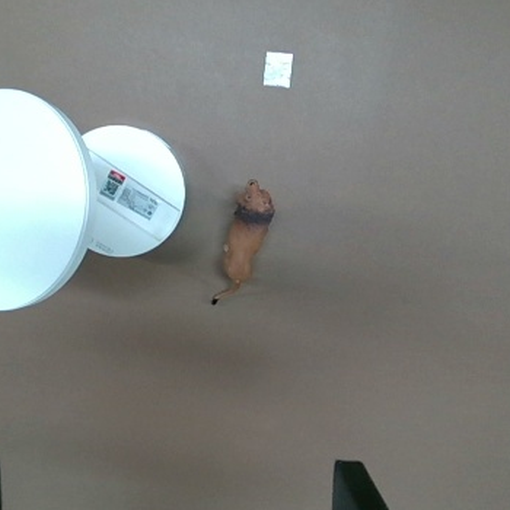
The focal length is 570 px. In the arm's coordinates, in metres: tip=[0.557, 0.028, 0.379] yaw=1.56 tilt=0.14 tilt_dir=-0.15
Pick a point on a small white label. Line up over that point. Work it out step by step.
Small white label: pixel (279, 63)
Going straight down, the gripper lands at: (201, 231)
Gap right in the picture: about 0.074 m
Gap up in the picture: about 0.153 m
Picture right, in the arm's axes = (cos(yaw), sin(yaw)) = (cos(1.56), sin(1.56)) = (0.011, 1.000)
Picture up, in the arm's axes = (-sin(yaw), cos(yaw)) = (-1.000, 0.011)
Move = gap right * picture right + gap up * picture up = 0.074 * (0.011, 1.000) + 0.153 * (-1.000, 0.011) = (-0.152, 0.076) m
Goal = tip + move = (0.557, 0.028) + (-0.152, 0.076) = (0.405, 0.104) m
Length of the move = sqrt((-0.152)^2 + 0.076^2) = 0.170 m
Lined up before moving (within 0.02 m)? 0.170 >= 0.02, so no
